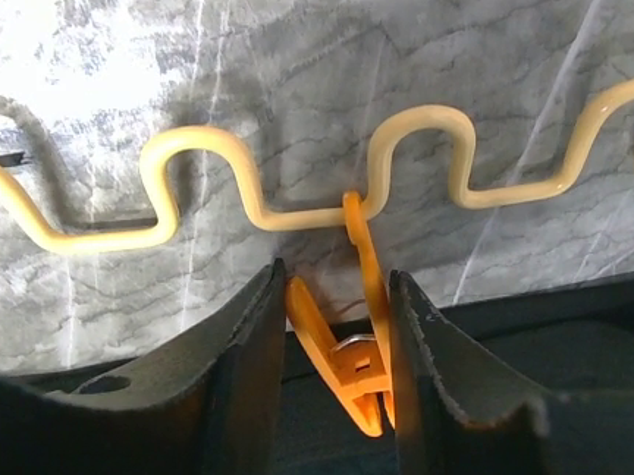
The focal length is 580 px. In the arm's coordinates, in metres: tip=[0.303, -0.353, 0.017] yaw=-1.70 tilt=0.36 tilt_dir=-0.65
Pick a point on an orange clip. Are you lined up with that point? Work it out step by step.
Orange clip: at (354, 365)
Where the gripper would land: (338, 268)
Offset right in the image ≈ 0.002 m
Offset up in the image ≈ -0.025 m
Image right, in the arm's axes = (cos(yaw), sin(yaw)) = (cos(-1.70), sin(-1.70)) = (-0.129, -0.992)
Image up, in the arm's axes = (-sin(yaw), cos(yaw)) = (0.992, -0.129)
Move = offset right × image right + offset up × image up = 0.002 × (-0.129, -0.992) + (-0.025) × (0.992, -0.129) = (-0.025, 0.001) m
New position = tip + move = (0.303, -0.353) + (-0.025, 0.001) = (0.278, -0.352) m
Length of the move = √((-0.025)² + 0.001²) = 0.025 m
Lined up (within 0.02 m)? 0.025 ≥ 0.02, so no
